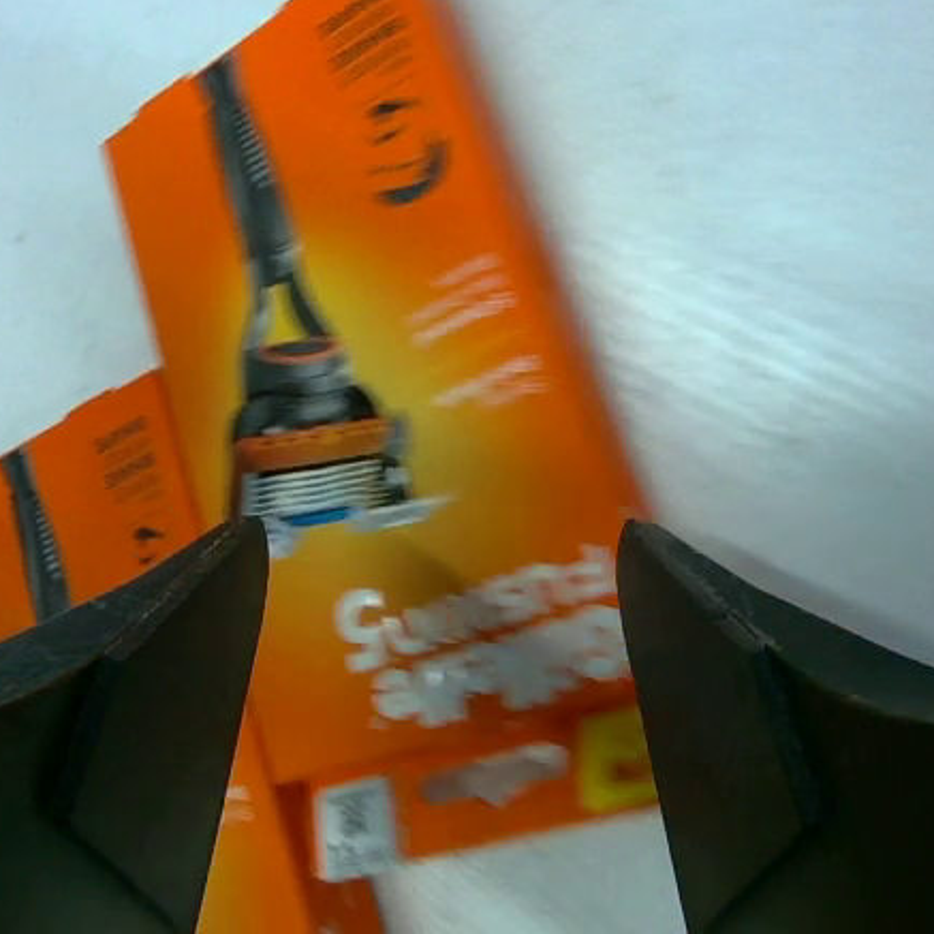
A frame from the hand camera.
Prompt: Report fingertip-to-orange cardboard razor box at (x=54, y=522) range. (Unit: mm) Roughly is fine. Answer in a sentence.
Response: The orange cardboard razor box at (x=54, y=522) lies roughly 131 mm from the fingertips.

